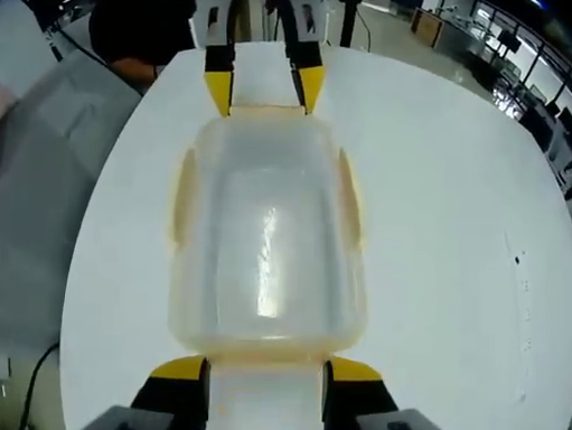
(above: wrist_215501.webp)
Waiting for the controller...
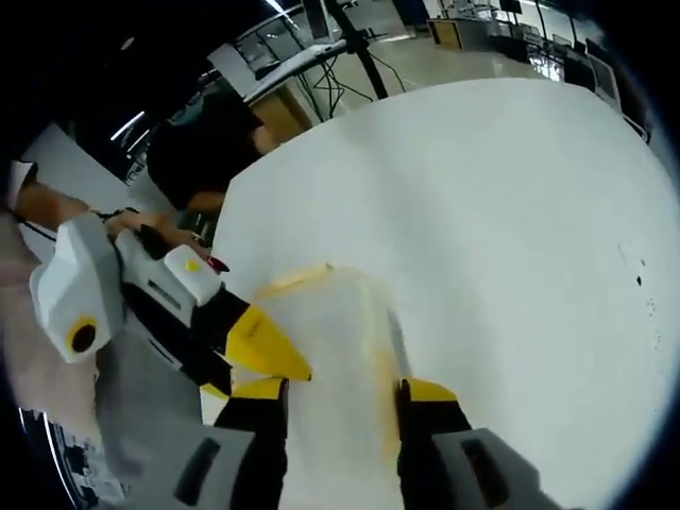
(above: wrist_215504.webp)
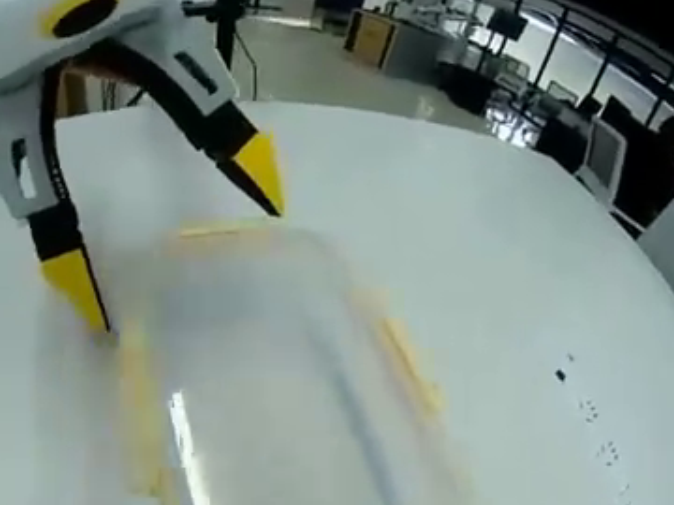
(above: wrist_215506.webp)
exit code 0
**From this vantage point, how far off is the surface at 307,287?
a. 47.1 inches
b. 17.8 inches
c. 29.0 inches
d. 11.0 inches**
d

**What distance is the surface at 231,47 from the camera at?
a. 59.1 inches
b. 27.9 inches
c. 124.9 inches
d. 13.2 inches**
b

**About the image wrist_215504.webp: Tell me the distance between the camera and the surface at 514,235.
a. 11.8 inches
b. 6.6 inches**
b

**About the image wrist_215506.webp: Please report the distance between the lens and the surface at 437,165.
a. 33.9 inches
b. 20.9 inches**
b

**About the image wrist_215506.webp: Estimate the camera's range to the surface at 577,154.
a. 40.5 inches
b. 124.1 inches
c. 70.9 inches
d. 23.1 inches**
b

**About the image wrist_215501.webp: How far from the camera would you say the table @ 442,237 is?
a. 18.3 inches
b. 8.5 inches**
b

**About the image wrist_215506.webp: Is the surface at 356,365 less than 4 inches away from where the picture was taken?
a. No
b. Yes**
a

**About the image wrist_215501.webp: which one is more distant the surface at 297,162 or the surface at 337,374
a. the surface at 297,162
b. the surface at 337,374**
a

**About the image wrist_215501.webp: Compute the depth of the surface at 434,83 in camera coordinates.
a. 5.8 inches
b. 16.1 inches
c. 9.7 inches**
b

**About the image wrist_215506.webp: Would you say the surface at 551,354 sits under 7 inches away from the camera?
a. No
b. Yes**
a

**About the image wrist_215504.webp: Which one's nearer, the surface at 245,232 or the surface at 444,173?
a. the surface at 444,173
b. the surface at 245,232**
a

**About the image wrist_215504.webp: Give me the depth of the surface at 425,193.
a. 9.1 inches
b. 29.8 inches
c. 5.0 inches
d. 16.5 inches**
a

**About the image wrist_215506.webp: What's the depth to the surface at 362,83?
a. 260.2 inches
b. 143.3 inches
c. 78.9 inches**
b

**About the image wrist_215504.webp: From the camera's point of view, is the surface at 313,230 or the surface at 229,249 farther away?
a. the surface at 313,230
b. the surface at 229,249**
b

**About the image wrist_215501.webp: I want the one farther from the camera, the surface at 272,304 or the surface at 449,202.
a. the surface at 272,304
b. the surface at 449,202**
b

